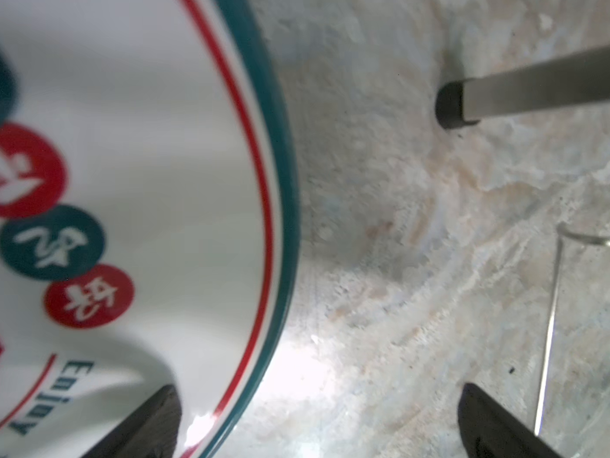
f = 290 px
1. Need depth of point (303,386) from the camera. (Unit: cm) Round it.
Depth: 12 cm.
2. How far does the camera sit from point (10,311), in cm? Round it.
I'd estimate 9 cm.
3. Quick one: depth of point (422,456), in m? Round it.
Point (422,456) sits about 0.15 m away.
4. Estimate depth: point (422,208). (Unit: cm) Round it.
About 12 cm from the camera.
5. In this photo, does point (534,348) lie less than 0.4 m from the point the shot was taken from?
yes
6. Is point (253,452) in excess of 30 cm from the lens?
no
